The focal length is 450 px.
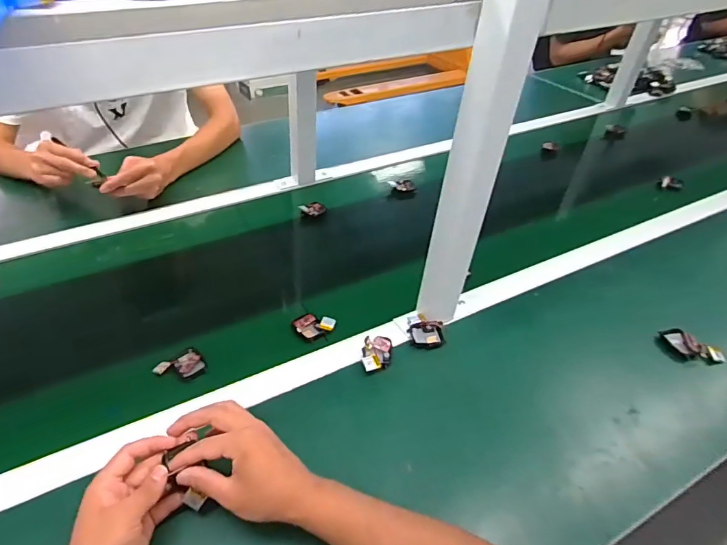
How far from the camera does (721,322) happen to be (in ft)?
2.566

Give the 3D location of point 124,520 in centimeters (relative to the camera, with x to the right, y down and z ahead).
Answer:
(-20.1, 20.8, 36.5)

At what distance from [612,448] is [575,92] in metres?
1.129

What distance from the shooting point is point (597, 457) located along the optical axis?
1.682 ft

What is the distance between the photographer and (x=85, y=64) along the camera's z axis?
0.282 m

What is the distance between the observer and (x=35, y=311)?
113.7cm

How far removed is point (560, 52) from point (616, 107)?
1.653ft

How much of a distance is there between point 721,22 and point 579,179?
37.35 inches

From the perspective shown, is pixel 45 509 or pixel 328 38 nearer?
pixel 328 38

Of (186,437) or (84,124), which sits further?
(84,124)

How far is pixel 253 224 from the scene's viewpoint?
1291mm

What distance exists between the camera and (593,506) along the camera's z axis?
49.1 cm

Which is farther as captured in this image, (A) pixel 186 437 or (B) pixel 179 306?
(B) pixel 179 306

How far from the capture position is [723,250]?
0.842m

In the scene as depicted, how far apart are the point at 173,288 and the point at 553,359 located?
0.958 meters

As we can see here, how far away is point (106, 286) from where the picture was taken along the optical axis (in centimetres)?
118.4

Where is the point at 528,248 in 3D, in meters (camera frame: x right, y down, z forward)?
(0.688, -0.099, 1.991)

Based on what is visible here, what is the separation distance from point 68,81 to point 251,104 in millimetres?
2599

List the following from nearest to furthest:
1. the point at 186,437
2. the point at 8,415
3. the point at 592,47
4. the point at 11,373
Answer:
1. the point at 186,437
2. the point at 8,415
3. the point at 11,373
4. the point at 592,47

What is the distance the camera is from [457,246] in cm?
57.0

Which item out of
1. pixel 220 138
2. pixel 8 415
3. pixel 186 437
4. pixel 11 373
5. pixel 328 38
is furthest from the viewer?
pixel 11 373

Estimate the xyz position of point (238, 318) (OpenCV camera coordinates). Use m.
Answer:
(-0.375, 0.136, 1.322)

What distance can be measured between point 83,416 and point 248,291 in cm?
82.3
